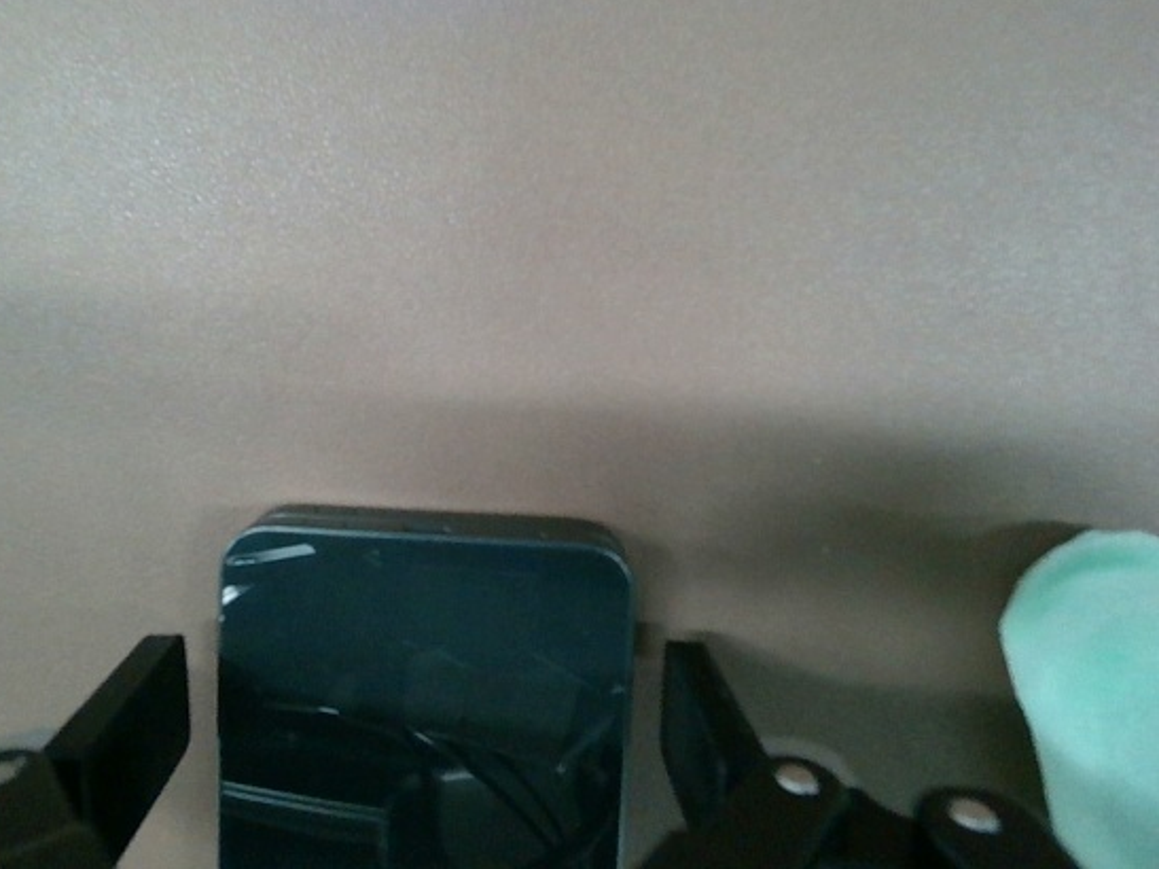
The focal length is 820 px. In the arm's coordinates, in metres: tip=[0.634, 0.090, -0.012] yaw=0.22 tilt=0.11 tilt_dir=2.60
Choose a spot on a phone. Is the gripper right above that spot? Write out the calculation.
Phone: pixel (422, 687)
Going straight down, the gripper lands at: (432, 662)
Offset right in the image ≈ 0.003 m
Offset up in the image ≈ 0.007 m, after correcting for the viewing angle (in raw pixels, the point is below the landing spot)
Image right, in the arm's axes = (cos(yaw), sin(yaw)) = (cos(0.22), sin(0.22)) = (0.976, 0.218)
Image up, in the arm's axes = (-sin(yaw), cos(yaw)) = (-0.218, 0.976)
Move = offset right · image right + offset up · image up = 0.003 · (0.976, 0.218) + 0.007 · (-0.218, 0.976) = (0.001, 0.007) m
New position = tip + move = (0.634, 0.090) + (0.001, 0.007) = (0.635, 0.097) m
Length of the move = √(0.001² + 0.007²) = 0.007 m
Lined up (within 0.02 m)? 0.007 < 0.02, so yes
